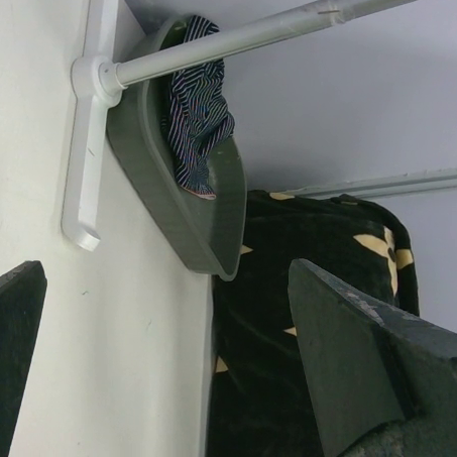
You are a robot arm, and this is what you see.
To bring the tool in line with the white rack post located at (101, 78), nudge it left.
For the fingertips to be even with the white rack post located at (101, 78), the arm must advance 316 millimetres.
